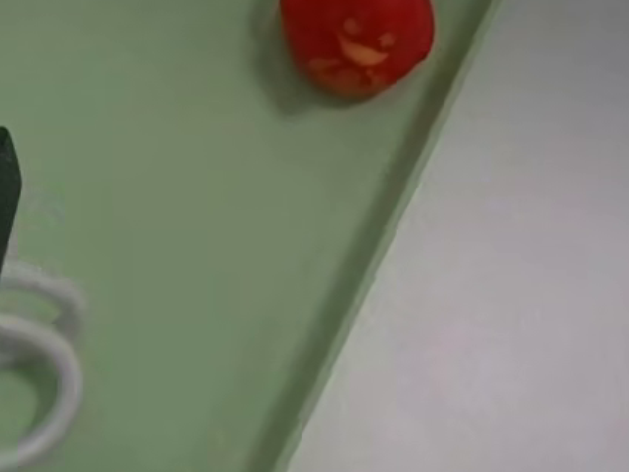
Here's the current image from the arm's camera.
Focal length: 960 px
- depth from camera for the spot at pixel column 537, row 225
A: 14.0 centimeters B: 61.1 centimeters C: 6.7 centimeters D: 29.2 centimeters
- D
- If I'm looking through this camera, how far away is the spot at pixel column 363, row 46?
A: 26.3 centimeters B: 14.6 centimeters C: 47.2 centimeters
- A
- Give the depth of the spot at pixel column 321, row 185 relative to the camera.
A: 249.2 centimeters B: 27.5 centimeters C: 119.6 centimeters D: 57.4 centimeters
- B
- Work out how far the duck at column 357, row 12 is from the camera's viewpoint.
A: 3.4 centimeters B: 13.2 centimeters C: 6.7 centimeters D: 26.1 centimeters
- D
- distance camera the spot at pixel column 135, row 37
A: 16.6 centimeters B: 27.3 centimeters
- B
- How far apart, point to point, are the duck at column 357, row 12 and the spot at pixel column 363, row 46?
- 0.9 centimeters
